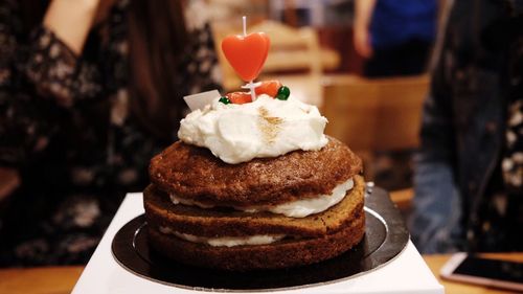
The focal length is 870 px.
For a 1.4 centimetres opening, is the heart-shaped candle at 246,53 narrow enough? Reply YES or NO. NO
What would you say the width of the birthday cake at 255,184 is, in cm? 15.0 centimetres
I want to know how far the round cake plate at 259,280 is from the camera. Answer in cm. 57.3 centimetres
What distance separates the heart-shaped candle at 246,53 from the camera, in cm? 61.9 centimetres
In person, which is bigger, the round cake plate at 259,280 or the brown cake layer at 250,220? The round cake plate
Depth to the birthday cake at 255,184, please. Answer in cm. 57.8 centimetres
